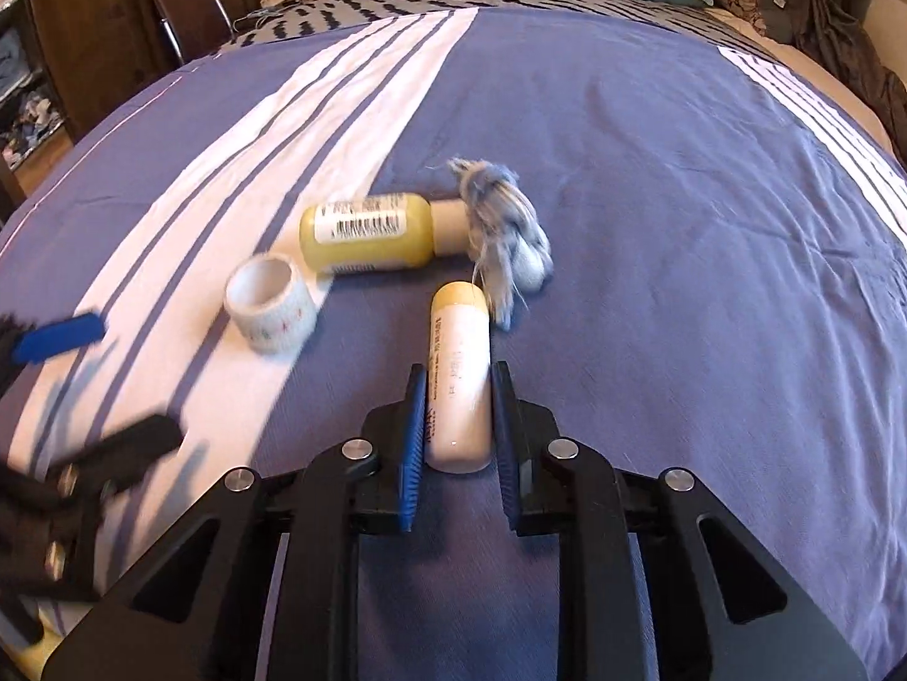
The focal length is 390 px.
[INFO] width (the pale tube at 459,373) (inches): 0.7
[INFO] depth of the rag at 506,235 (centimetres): 13.4
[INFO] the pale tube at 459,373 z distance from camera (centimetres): 11.1
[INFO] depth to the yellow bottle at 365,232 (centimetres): 15.0
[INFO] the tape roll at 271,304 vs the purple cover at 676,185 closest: tape roll
